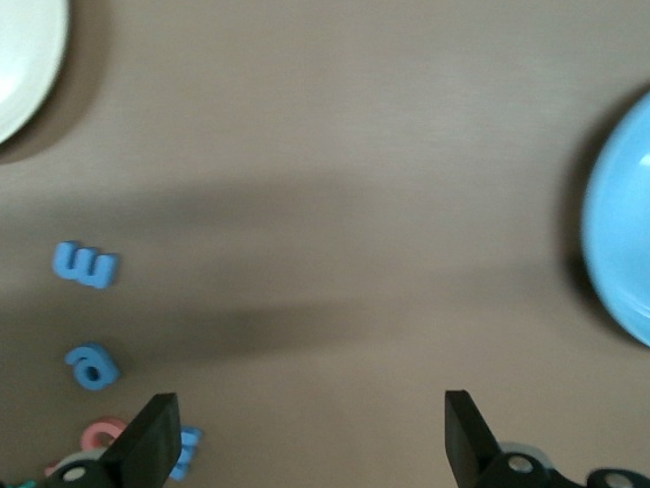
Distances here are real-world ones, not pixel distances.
how far is it the point at (170, 164) to the point at (623, 467) Answer: 0.390 metres
I need the actual distance from the point at (593, 56) to the point at (191, 133), not the on-screen one. Answer: 0.264 metres
which is nearer, the point at (623, 467) or the point at (528, 82) Answer: The point at (528, 82)
Estimate the distance that separates the point at (261, 15) and the point at (528, 82). Answer: 0.175 metres
Find the depth of the point at (170, 164). Answer: 0.298 metres
